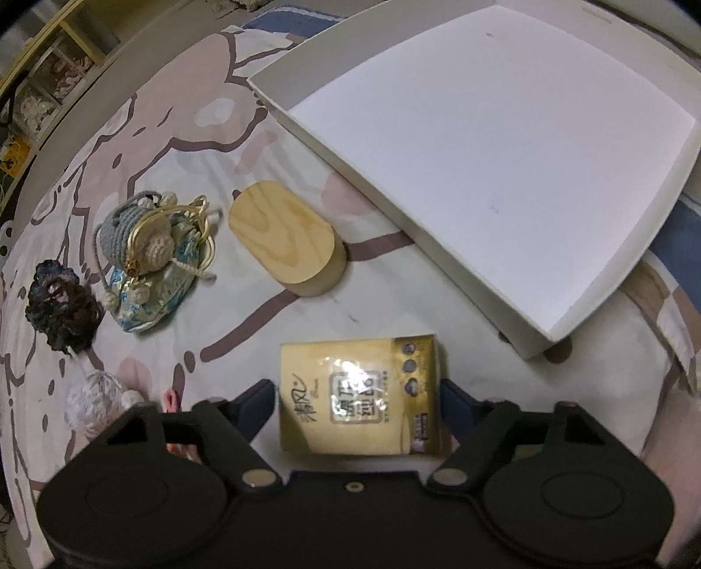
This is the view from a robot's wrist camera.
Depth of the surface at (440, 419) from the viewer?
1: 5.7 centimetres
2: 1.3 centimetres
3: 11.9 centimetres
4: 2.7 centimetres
3
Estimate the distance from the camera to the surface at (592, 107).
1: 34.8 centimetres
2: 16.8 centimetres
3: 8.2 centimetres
2
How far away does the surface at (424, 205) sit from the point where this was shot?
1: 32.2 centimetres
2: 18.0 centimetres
2
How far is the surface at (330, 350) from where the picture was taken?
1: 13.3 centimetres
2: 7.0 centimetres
1
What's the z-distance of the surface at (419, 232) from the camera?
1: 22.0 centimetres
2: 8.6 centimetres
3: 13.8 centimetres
3
